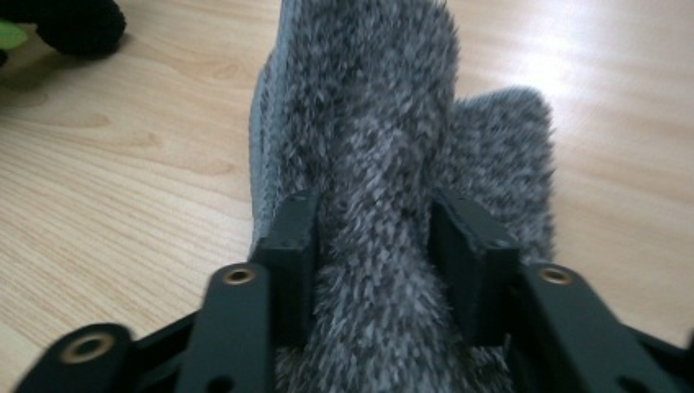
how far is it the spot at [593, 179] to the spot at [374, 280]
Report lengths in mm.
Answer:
122mm
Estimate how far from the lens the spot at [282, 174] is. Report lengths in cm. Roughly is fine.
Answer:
10cm
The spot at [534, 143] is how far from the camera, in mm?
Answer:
136mm
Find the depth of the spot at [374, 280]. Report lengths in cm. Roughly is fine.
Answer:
8cm
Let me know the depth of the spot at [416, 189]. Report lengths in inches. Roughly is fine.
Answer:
4in
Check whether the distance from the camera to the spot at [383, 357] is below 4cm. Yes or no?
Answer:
no
